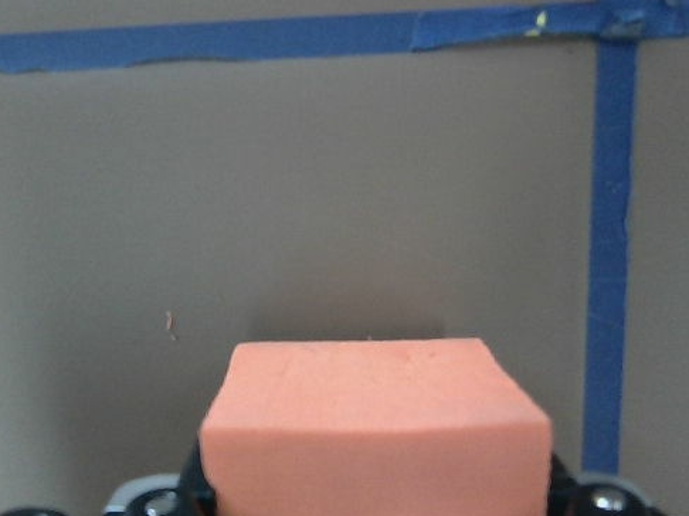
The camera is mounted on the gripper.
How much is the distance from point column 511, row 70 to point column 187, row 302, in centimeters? Approximately 10 cm.
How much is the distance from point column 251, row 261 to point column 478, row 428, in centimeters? Approximately 8 cm.
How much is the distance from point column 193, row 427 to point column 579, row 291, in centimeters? Approximately 11 cm.
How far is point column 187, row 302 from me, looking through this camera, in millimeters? I'd estimate 177 mm.
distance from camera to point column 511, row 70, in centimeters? It's roughly 17 cm from the lens.
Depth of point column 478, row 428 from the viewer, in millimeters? About 113 mm from the camera.
